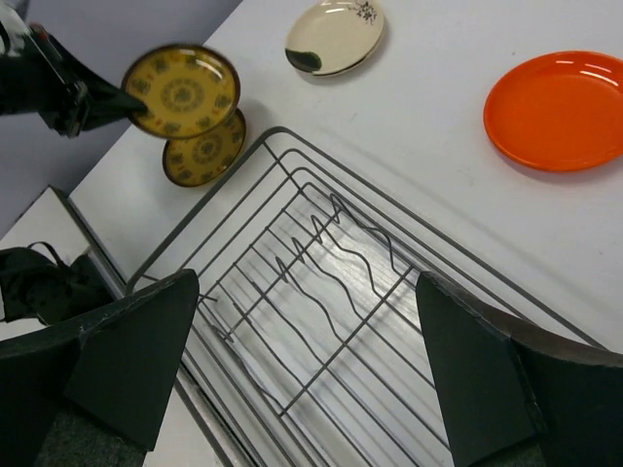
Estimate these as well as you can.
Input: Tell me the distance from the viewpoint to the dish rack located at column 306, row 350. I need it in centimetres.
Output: The depth is 42.0 centimetres.
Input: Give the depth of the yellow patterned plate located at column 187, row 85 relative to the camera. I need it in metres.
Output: Its depth is about 0.496 metres.
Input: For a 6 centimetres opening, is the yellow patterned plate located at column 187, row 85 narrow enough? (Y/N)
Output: N
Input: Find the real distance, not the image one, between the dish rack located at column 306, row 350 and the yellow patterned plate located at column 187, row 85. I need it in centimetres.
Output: Looks like 36.7 centimetres.
